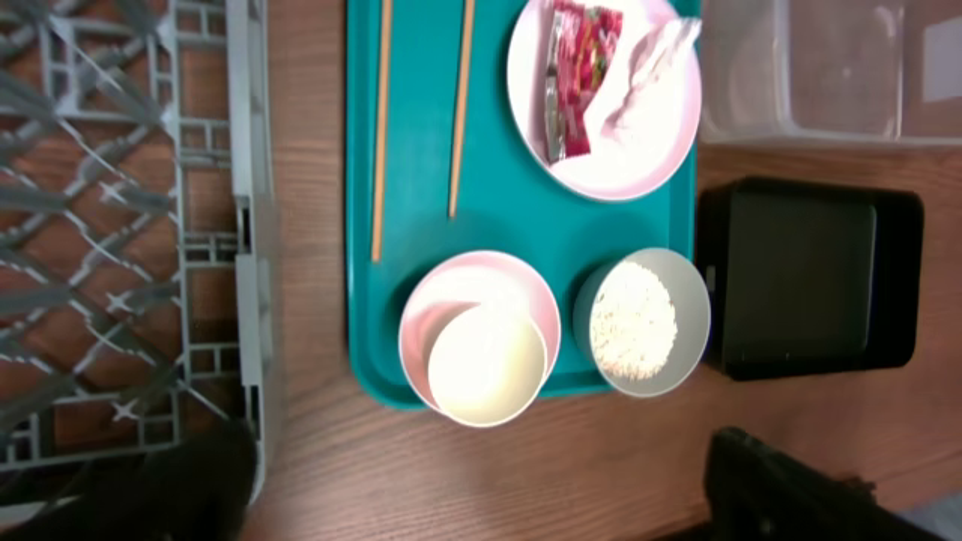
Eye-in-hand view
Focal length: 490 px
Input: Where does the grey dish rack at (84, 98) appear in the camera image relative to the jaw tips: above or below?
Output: above
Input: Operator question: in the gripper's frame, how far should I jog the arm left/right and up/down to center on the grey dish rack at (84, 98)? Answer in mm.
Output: 233 mm to the left, 39 mm up
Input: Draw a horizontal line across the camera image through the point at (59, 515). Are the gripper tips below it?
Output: no
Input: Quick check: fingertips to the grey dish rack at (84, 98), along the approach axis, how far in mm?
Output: 227 mm
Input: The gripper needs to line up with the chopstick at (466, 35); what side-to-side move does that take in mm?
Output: 12 mm to the left
